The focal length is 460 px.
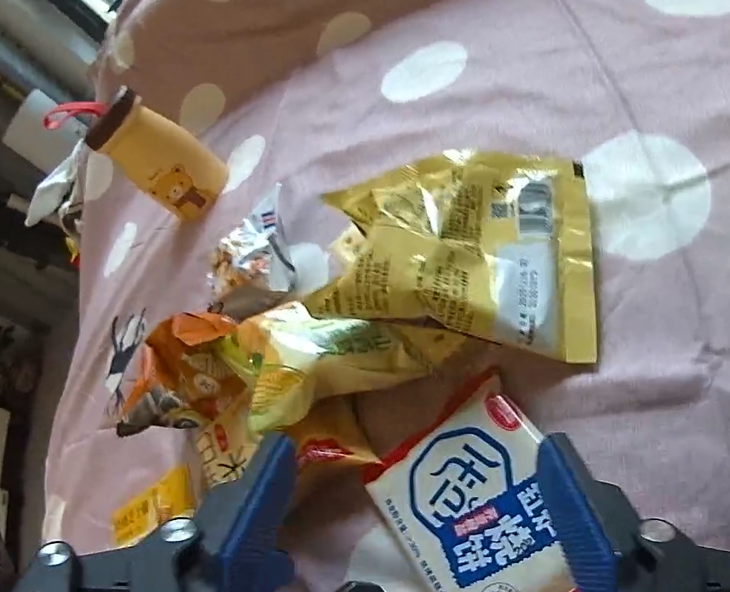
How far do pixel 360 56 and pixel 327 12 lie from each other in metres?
0.12

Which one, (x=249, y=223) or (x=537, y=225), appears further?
(x=249, y=223)

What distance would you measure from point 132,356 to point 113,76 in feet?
1.42

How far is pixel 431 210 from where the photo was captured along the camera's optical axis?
0.18 m

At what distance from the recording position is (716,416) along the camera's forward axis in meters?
0.11

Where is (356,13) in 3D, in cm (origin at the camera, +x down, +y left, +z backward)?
(-29.7, 1.7, -41.8)

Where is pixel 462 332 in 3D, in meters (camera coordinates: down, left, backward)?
(0.013, -0.034, -0.159)

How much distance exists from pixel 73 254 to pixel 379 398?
101.0 centimetres

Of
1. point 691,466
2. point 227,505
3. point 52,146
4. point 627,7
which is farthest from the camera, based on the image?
point 52,146

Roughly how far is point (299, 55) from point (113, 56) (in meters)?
0.29

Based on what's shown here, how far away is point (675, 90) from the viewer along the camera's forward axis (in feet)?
0.57

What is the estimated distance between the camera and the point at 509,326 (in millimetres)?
151

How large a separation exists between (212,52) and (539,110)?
423mm

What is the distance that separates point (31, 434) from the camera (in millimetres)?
1615

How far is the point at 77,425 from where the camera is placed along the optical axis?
362 mm

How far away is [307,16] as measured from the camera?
0.43m

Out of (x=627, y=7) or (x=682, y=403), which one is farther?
(x=627, y=7)

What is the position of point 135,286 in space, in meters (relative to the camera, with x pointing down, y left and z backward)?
(-0.011, 0.222, -0.403)

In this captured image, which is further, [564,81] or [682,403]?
[564,81]

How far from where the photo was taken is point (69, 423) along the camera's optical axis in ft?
1.23

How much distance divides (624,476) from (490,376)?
0.06 meters

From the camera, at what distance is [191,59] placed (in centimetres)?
48.5

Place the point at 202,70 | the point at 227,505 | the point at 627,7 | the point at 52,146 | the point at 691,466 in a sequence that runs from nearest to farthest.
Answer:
the point at 227,505 < the point at 691,466 < the point at 627,7 < the point at 202,70 < the point at 52,146
